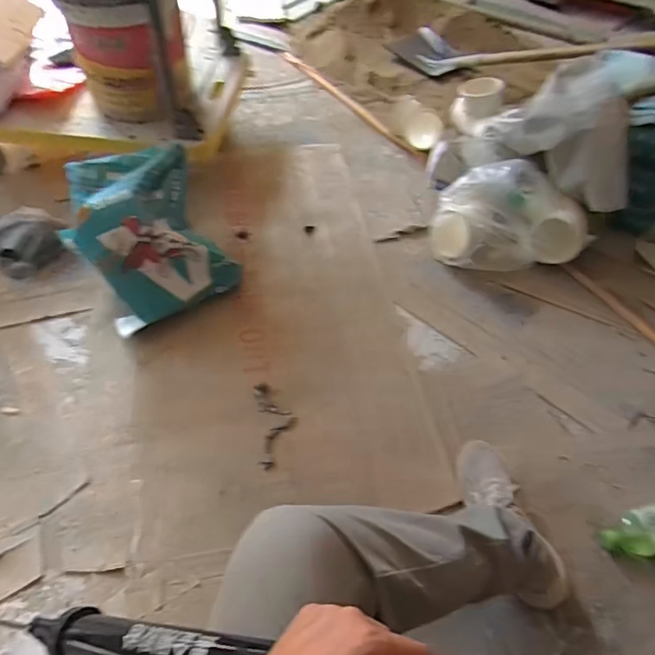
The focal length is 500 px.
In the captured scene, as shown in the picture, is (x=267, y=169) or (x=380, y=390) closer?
(x=380, y=390)

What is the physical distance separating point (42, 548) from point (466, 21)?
7.169 feet

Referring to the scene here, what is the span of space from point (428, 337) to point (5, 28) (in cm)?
129.8

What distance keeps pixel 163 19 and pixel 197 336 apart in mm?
696

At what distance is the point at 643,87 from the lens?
1.19 m

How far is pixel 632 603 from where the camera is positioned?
80.1 centimetres

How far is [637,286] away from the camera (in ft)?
3.92

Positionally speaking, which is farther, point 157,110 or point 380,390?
point 157,110

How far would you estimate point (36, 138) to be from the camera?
4.672 feet

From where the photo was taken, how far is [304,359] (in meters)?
1.10

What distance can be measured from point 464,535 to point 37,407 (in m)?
0.85

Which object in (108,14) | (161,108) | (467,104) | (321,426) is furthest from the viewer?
(467,104)

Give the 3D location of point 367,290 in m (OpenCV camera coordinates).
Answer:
(0.094, -0.089, 1.200)

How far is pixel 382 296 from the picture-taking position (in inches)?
46.49

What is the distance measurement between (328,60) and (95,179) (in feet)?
3.83

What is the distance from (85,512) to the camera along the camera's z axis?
0.88 metres

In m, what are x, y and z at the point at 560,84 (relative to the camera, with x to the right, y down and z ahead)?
(0.532, -0.554, 1.175)

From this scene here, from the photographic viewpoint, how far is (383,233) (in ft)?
4.34

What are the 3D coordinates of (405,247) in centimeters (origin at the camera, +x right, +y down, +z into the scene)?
(20.1, -20.7, 130.7)

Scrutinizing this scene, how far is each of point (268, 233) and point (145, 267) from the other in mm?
382

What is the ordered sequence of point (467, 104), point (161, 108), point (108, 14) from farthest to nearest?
1. point (467, 104)
2. point (161, 108)
3. point (108, 14)

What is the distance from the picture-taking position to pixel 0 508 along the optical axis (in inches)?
35.04

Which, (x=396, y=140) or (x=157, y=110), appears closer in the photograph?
(x=157, y=110)
